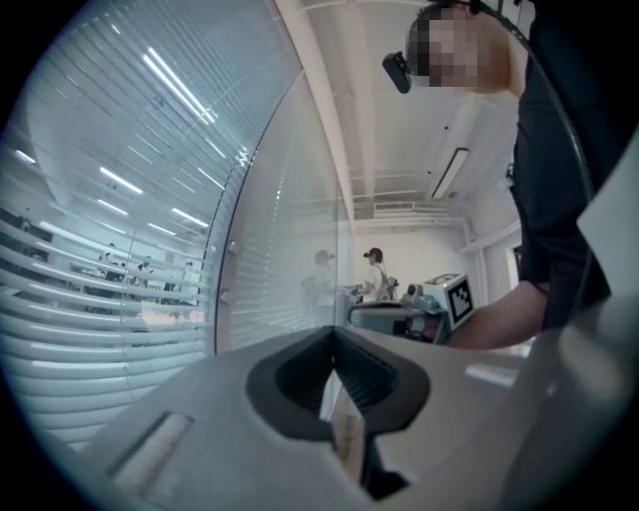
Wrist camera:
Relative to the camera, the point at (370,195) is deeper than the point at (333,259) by one hundred sixty-six centimetres.
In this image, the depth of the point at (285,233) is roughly fifty-two centimetres.
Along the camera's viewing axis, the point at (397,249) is two hundred ninety-nine centimetres out.
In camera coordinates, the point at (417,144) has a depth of one hundred seventy centimetres.
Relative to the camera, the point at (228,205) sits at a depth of twenty-nine centimetres.
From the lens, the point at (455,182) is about one hundred eighty-eight centimetres away.
